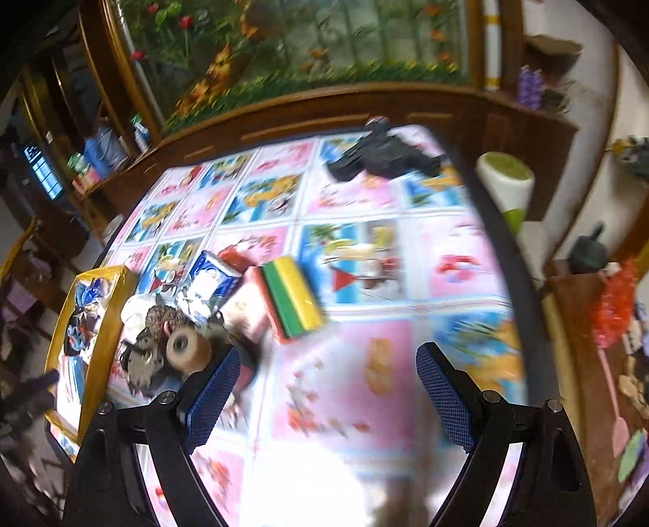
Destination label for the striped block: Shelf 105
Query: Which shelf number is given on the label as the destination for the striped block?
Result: Shelf 105
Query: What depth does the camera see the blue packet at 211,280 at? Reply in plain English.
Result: Estimated at 10.6 inches.
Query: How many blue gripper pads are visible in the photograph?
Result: There are two blue gripper pads visible.
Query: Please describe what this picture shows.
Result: The picture shows a robotic gripper in front of a table with a colourful patterned covering, on which a striped block, shiny packets, a black object and a yellow tray are placed.
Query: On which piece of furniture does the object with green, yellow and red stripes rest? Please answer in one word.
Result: Table
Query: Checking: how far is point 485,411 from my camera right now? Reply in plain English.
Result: The depth is 2.5 inches.
